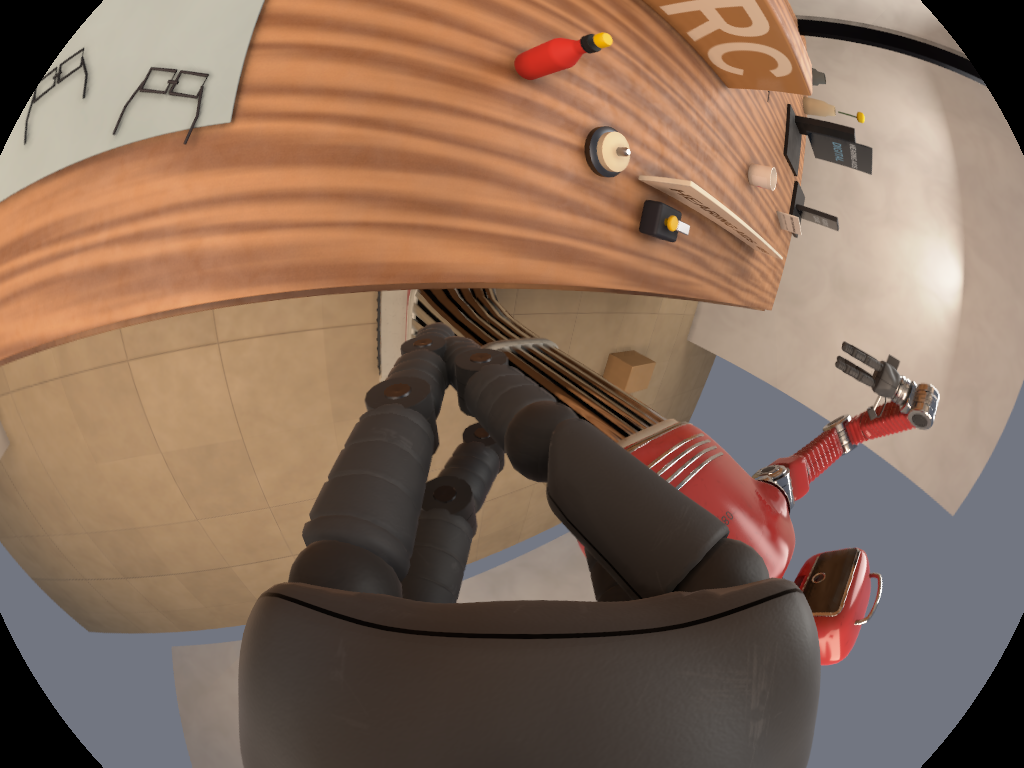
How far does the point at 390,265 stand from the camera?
434mm

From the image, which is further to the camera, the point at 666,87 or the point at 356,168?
the point at 666,87

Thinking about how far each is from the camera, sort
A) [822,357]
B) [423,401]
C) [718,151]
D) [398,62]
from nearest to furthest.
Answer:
[423,401] < [398,62] < [718,151] < [822,357]

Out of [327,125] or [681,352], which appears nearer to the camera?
[327,125]

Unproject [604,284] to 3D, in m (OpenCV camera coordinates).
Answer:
(0.199, -0.214, 0.687)

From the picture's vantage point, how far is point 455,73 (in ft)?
1.08

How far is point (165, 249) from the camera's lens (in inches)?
9.24

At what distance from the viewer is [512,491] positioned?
2.40 m

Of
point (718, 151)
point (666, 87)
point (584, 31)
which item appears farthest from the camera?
point (718, 151)

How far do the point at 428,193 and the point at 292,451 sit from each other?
1.39 metres

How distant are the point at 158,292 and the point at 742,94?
1532 millimetres

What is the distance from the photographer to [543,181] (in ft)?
1.62

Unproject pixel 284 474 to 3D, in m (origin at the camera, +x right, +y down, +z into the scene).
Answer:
(-1.091, 0.434, 1.327)

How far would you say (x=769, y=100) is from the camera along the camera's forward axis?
0.72m

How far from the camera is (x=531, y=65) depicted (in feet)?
1.10

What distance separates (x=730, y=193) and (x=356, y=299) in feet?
4.61

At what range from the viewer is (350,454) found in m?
0.06

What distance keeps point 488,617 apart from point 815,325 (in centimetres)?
297.7

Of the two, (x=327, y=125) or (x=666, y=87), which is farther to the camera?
(x=666, y=87)

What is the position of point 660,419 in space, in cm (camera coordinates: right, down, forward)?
(29.5, 7.0, 62.4)

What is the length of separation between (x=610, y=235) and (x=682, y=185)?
18.6 centimetres

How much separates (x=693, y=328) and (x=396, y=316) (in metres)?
2.66

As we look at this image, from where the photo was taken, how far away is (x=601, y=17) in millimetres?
350
